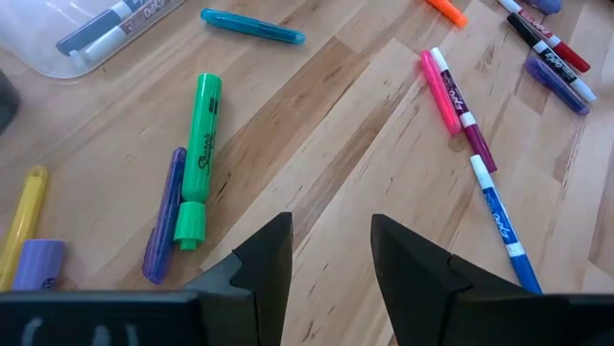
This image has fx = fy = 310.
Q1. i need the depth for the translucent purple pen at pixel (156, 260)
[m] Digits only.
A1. 0.18

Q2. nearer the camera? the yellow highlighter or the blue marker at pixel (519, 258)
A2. yellow highlighter

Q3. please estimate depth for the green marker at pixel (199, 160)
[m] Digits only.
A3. 0.20

